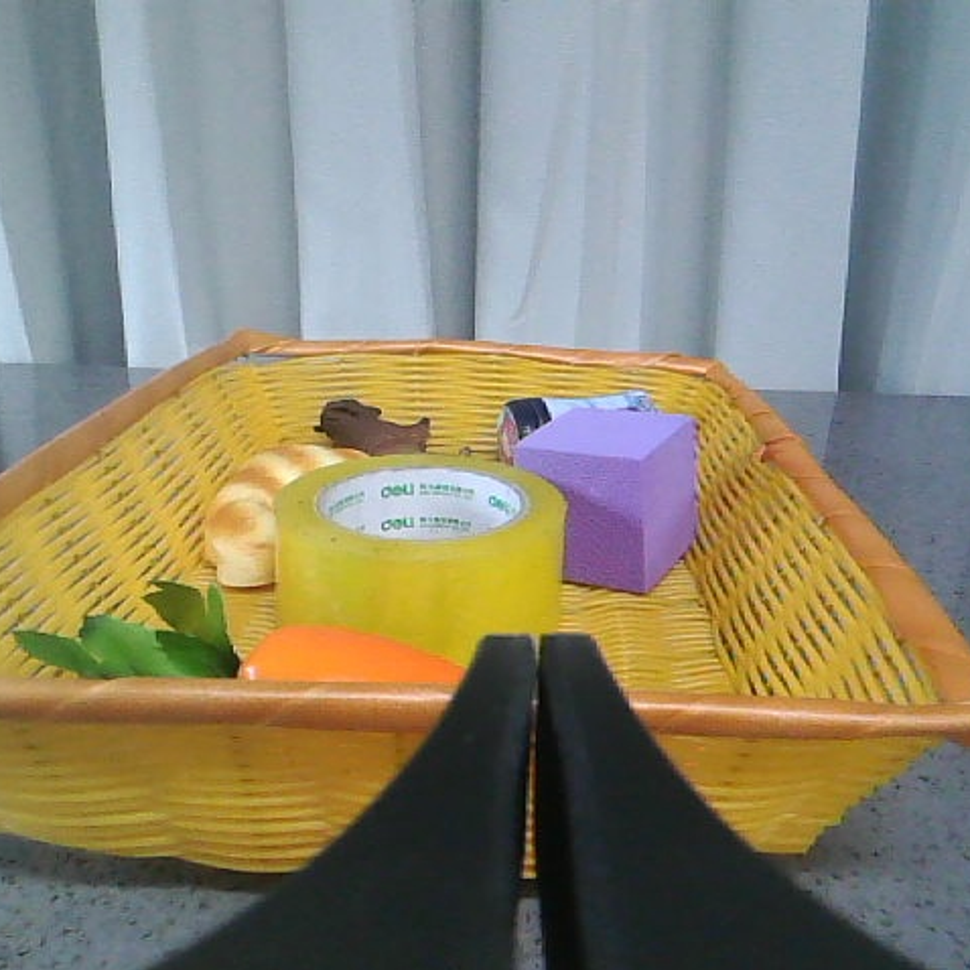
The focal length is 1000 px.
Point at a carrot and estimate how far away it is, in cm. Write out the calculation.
Position in the image: (331, 654)
Edges: (251, 652), (433, 655)
Size in pixels = √((433 − 251)² + (655 − 652)²) = 182 px
Real size ≈ 5.1 cm
Depth = focal length × real size ÷ size in pixels = 1000 × 5.1 ÷ 182 = 28.0 cm
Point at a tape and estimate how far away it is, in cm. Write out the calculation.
Position in the image: (435, 552)
Edges: (277, 548), (561, 566)
Size in pixels = √((561 − 277)² + (566 − 548)²) = 285 px
Real size ≈ 9.9 cm
Depth = focal length × real size ÷ size in pixels = 1000 × 9.9 ÷ 285 = 34.7 cm
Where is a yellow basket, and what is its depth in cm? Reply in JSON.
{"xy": [792, 664], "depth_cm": 31.5}
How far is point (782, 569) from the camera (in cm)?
35.6
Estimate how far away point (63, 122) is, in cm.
71.4
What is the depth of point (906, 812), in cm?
29.7
